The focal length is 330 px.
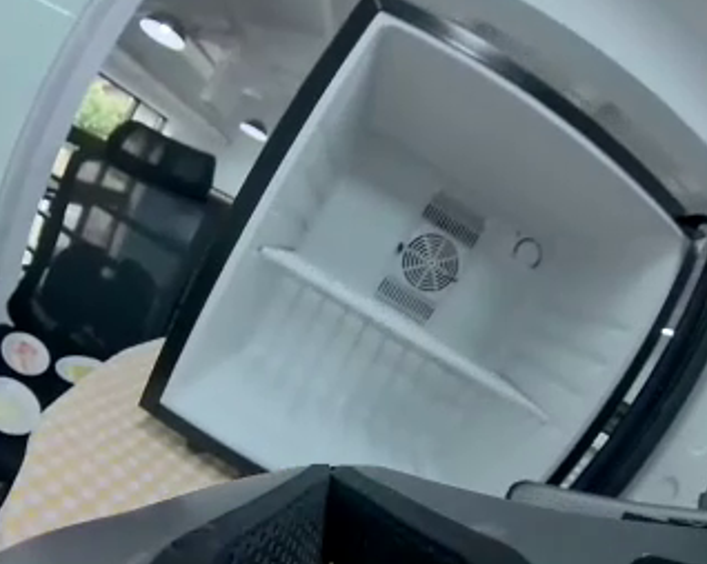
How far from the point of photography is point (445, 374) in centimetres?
49.4

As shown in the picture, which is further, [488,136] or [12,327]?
[12,327]

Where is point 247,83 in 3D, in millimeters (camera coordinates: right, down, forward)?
(-1071, -2111, 3180)

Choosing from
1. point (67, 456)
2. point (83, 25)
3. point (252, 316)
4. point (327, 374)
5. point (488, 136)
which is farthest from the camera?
point (83, 25)

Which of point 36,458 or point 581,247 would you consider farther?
point 581,247

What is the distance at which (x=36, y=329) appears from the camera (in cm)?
70.2

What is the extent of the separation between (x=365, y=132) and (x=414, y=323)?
277mm

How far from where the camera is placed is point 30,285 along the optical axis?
0.711 m

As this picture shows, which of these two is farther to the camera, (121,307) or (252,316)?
(121,307)

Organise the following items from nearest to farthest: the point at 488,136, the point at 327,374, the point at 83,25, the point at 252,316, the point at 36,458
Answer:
the point at 36,458 → the point at 488,136 → the point at 252,316 → the point at 327,374 → the point at 83,25

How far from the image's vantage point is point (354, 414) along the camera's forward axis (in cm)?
48.3

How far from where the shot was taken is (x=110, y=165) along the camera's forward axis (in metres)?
0.864

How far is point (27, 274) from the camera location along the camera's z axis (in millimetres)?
713

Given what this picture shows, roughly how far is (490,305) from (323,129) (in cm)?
34.4

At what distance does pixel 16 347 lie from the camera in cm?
58.3

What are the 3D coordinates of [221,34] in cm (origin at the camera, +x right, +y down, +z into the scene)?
(-131.3, -260.2, 292.7)

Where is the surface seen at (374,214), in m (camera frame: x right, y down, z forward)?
(0.030, -0.096, 0.476)

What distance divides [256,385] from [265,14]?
12.201 feet

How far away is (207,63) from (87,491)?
4.129 meters

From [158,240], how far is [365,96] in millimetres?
817

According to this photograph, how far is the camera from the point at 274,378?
1.466ft

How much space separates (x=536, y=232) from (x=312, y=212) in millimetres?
328

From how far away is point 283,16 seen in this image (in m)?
2.774
